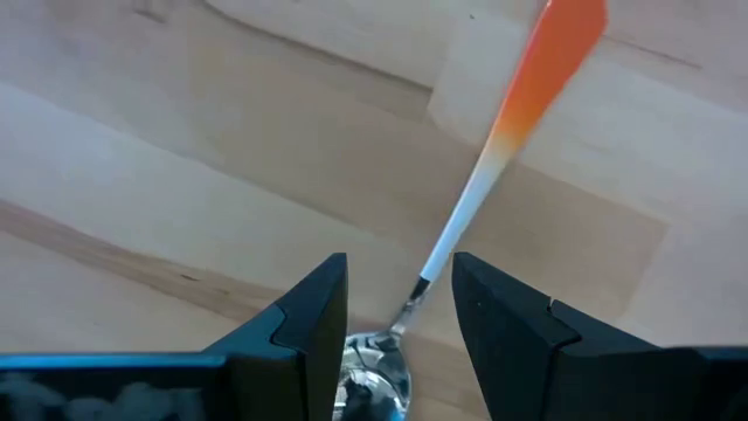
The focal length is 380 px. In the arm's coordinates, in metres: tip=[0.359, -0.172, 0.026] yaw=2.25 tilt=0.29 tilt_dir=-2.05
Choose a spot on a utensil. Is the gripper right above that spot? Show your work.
Utensil: pixel (459, 220)
Where the gripper would land: (409, 250)
Offset right in the picture ≈ 0.019 m
Offset up in the picture ≈ 0.012 m
Picture right, in the arm's axes = (cos(yaw), sin(yaw)) = (cos(2.25), sin(2.25)) = (-0.628, 0.778)
Picture up, in the arm's axes = (-sin(yaw), cos(yaw)) = (-0.778, -0.628)
Move = offset right · picture right + offset up · picture up = 0.019 · (-0.628, 0.778) + 0.012 · (-0.778, -0.628) = (-0.021, 0.007) m
Goal = tip + move = (0.359, -0.172) + (-0.021, 0.007) = (0.338, -0.165) m
Distance to move = √((-0.021)² + 0.007²) = 0.022 m
Lined up (within 0.02 m)? 0.022 ≥ 0.02, so no
